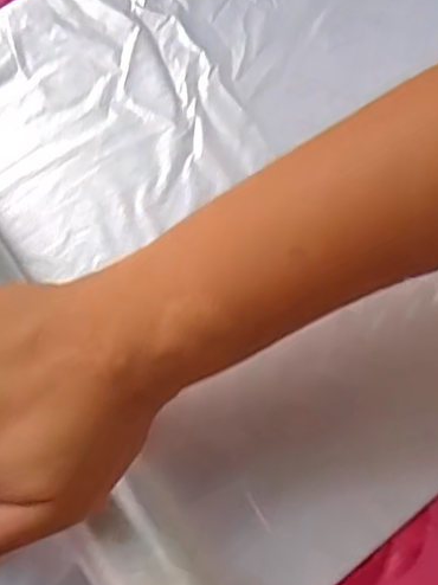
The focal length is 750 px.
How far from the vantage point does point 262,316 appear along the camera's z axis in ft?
0.783

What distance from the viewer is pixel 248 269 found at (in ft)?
0.778

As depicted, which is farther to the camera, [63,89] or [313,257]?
[63,89]

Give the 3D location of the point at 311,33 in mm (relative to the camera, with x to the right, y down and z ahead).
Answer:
(46, -129, 364)

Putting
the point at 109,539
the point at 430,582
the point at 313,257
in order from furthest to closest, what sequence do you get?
the point at 430,582 > the point at 109,539 > the point at 313,257

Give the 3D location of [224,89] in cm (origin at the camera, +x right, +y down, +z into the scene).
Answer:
(0.3, -9.8, 35.5)

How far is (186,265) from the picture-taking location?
9.56 inches

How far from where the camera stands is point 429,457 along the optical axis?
1.031 feet

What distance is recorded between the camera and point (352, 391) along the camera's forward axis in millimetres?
321

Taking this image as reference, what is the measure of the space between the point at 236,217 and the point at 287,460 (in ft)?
0.400

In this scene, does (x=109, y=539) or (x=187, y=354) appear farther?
(x=109, y=539)

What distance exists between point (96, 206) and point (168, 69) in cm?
7.9

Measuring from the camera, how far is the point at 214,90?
13.98 inches

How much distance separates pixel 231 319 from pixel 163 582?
0.102 metres

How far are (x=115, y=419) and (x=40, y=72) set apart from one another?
0.638 ft

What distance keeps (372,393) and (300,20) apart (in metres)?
0.186

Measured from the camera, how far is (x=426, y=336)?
1.065 feet

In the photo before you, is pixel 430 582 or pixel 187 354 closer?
pixel 187 354

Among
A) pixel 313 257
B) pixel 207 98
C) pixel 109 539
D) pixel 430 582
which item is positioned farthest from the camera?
pixel 207 98

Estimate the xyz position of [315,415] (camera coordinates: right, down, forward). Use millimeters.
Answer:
(41, 51, 318)

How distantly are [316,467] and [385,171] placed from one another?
14.2 cm

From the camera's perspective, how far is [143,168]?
1.138 feet

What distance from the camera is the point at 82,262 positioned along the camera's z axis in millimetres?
336
